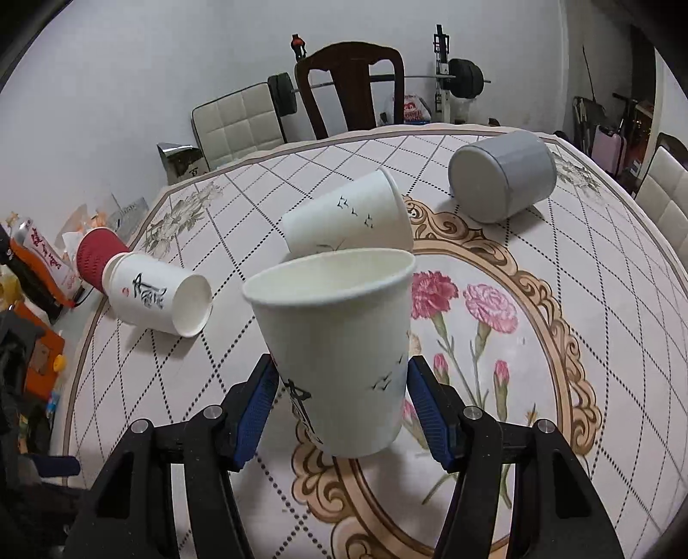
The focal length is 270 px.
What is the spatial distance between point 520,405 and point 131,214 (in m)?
0.64

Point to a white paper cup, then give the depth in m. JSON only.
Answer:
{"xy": [339, 344], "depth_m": 0.078}

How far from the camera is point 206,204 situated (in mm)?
349

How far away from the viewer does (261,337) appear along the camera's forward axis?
0.19 m

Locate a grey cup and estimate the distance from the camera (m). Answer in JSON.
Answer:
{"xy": [501, 173], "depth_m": 0.169}

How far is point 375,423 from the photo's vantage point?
102 mm

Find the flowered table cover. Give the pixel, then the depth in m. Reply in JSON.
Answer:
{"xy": [559, 326], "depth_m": 0.149}

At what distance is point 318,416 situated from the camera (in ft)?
0.32

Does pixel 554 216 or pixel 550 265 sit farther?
pixel 554 216

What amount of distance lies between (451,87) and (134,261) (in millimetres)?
2033

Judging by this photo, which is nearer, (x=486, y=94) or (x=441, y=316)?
(x=441, y=316)

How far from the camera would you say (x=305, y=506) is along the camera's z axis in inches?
4.51

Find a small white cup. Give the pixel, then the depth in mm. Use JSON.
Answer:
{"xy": [348, 214], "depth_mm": 174}

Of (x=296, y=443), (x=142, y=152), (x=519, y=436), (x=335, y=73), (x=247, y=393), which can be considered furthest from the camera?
(x=335, y=73)

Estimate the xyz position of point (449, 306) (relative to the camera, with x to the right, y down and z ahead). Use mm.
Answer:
(78, 10, 180)

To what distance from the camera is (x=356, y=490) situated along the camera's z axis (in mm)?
118

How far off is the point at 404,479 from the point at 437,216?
226mm

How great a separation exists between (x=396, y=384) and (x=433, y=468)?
0.235 feet

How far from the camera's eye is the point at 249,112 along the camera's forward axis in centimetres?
90.6

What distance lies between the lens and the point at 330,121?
70.68 inches

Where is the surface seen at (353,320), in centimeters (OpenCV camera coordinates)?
(0.3, 0.8, 7.5)
